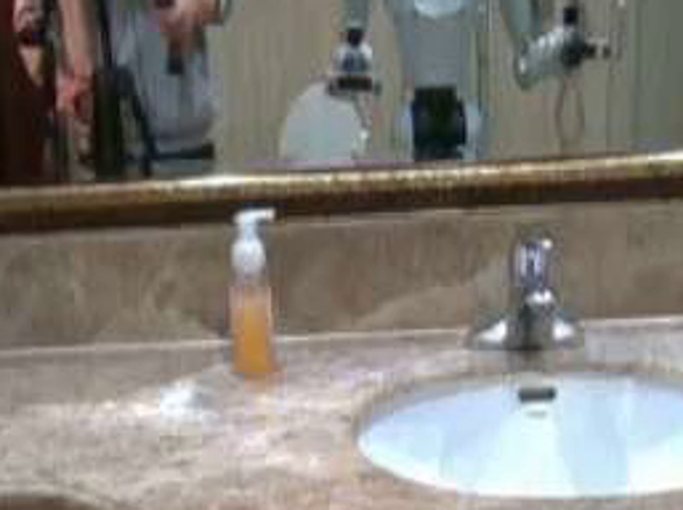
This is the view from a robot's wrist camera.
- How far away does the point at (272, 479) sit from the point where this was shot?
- Depth: 70.4 centimeters.
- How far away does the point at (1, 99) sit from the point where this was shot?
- Depth: 204.4 centimeters.
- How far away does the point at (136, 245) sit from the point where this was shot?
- Depth: 100.2 centimeters.
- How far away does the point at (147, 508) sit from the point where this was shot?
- Depth: 67.5 centimeters.
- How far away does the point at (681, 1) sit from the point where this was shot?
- Depth: 273.3 centimeters.
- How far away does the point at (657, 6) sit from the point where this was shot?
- Depth: 286.1 centimeters.
